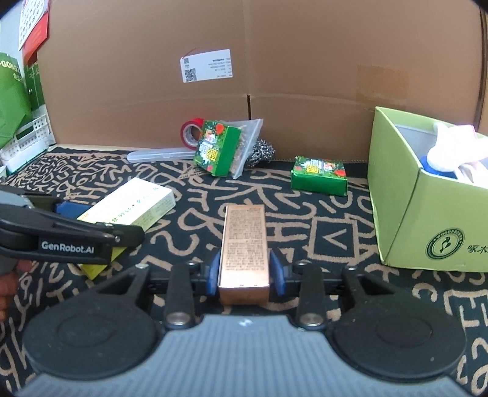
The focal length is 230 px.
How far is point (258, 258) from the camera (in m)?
0.121
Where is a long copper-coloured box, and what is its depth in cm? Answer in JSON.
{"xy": [244, 241], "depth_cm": 13.1}
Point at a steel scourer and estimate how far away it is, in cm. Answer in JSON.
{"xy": [263, 151], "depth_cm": 28.5}
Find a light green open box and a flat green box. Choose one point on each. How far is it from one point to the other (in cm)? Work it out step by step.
Light green open box: at (406, 195), depth ≈ 12.9 cm
Flat green box: at (319, 176), depth ≈ 23.4 cm
Gap in the image plane ≈ 4.1 cm
Depth gap = 23.4 − 12.9 = 10.5 cm
Straight-line distance = √(gap in the image plane² + depth gap²) = √(4.1² + 10.5²) = 11.3 cm
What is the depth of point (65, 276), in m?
0.155
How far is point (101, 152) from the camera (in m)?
0.398
